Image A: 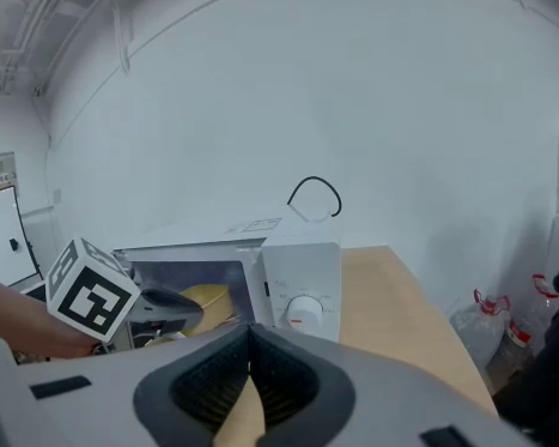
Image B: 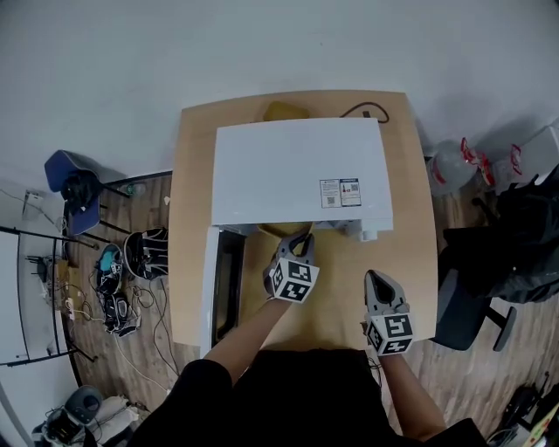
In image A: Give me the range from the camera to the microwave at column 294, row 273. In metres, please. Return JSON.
{"estimate_m": 0.182}
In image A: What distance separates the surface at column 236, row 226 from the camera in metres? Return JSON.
{"estimate_m": 0.294}
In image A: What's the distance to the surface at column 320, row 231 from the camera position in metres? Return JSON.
{"estimate_m": 0.212}
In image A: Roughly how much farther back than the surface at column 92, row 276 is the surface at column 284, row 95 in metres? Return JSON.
{"estimate_m": 0.541}
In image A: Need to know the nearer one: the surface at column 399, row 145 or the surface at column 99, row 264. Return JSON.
{"estimate": "surface at column 99, row 264"}
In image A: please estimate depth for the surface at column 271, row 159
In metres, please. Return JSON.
{"estimate_m": 0.715}
